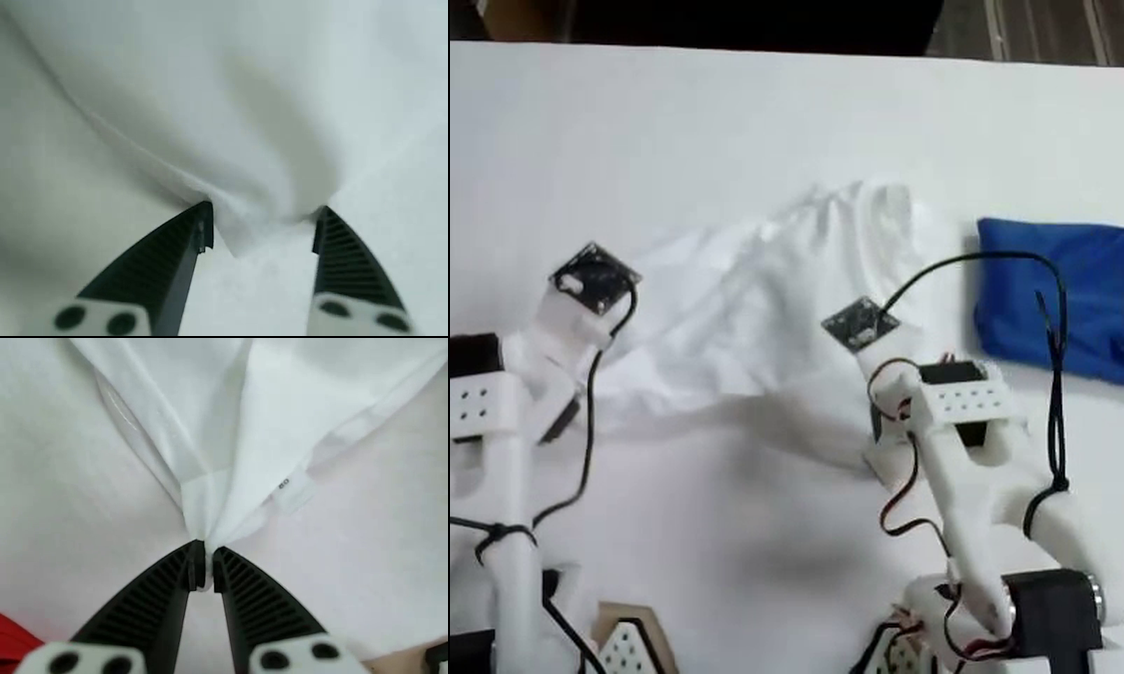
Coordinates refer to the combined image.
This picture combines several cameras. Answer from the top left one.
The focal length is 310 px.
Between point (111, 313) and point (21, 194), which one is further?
point (21, 194)

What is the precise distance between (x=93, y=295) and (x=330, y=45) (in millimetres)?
95

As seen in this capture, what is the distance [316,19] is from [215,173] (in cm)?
5.8

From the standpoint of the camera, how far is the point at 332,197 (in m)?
0.115

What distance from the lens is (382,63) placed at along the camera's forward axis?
95mm

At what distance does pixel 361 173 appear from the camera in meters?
0.111

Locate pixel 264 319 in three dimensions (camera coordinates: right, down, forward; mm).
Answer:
(15, 69, 143)

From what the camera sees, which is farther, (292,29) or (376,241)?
(376,241)

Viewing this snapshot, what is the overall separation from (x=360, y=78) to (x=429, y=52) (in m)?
0.021

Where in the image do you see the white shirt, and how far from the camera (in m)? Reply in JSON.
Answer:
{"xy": [231, 104], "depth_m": 0.102}

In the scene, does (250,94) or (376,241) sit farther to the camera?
(376,241)

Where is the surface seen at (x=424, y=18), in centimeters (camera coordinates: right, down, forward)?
(5.5, -4.2, 8.9)

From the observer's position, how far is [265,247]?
126 millimetres

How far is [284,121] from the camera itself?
0.340ft

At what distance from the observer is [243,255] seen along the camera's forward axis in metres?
0.128

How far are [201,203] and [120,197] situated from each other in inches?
1.20

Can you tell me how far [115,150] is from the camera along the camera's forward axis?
11.0 centimetres

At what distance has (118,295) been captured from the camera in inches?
3.19
